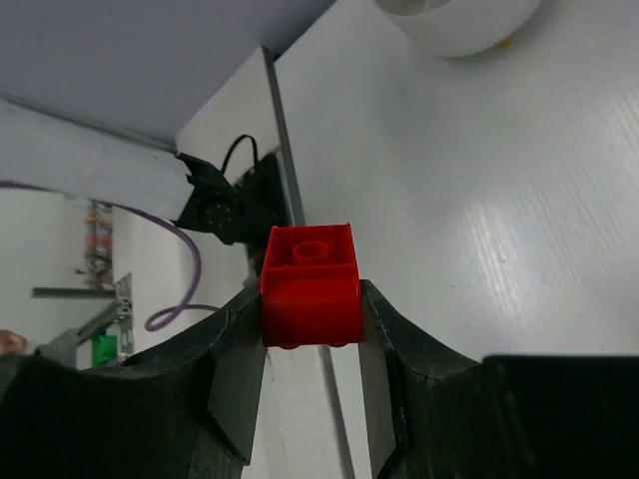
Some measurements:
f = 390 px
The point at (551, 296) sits 0.30 metres from the camera.
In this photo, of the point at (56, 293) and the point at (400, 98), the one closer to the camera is the point at (400, 98).
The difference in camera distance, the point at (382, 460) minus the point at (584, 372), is 0.04 metres.
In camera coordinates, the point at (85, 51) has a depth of 0.57 metres.
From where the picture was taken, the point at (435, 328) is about 0.37 metres away.
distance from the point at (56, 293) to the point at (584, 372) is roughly 2.19 metres
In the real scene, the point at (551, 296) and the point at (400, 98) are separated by 0.25 metres, point to point.
